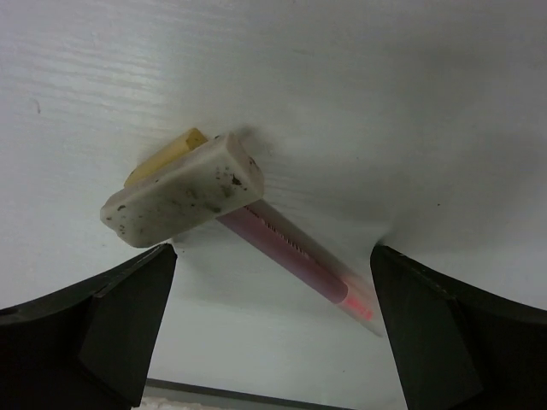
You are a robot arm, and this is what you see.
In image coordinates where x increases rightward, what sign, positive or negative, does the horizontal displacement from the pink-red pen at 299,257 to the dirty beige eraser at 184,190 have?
negative
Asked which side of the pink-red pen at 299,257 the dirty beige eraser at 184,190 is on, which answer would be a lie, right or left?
right
